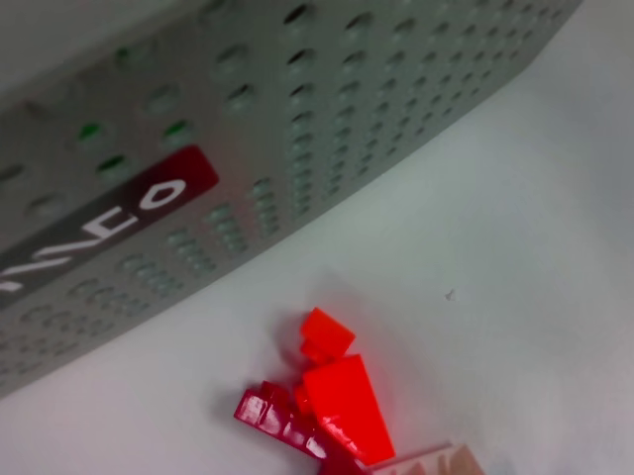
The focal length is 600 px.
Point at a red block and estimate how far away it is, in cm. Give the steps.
Location: (338, 388)
Opposite edges: (320, 424), (377, 404)
Apparent size = √((377 - 320)² + (424 - 404)²) = 60 px
True size ≈ 1.8 cm
Distance from the camera = focal length · true size / apparent size = 600 · 1.8 / 60 = 18.0 cm
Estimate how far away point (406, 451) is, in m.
0.194
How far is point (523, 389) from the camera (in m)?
0.198
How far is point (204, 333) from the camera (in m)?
0.198
